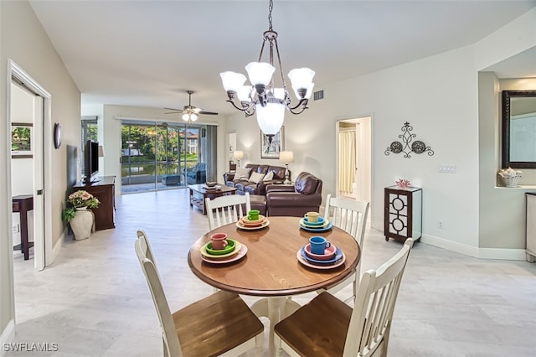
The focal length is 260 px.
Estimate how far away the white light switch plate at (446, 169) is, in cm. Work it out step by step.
Endpoints: (438, 168), (456, 169)
Physical size: about 25.3 cm
Size in pixels = sqrt((456 - 438)^2 + (169 - 168)^2) = 18 px
Depth = focal length * physical size / size in pixels = 260 * 25.3 / 18 = 365.4 cm
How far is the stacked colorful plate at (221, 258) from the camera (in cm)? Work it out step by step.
Endpoints: (201, 257), (248, 249)
Physical size: about 27.3 cm
Size in pixels = sqrt((248 - 201)^2 + (257 - 249)^2) = 48 px
Depth = focal length * physical size / size in pixels = 260 * 27.3 / 48 = 147.9 cm
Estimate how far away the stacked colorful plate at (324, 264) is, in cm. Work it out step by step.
Endpoints: (296, 256), (345, 259)
Physical size: about 27.0 cm
Size in pixels = sqrt((345 - 296)^2 + (259 - 256)^2) = 49 px
Depth = focal length * physical size / size in pixels = 260 * 27.0 / 49 = 143.3 cm
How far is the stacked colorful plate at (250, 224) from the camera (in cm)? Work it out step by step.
Endpoints: (235, 223), (269, 221)
Physical size: about 27.1 cm
Size in pixels = sqrt((269 - 235)^2 + (223 - 221)^2) = 34 px
Depth = focal length * physical size / size in pixels = 260 * 27.1 / 34 = 207.2 cm
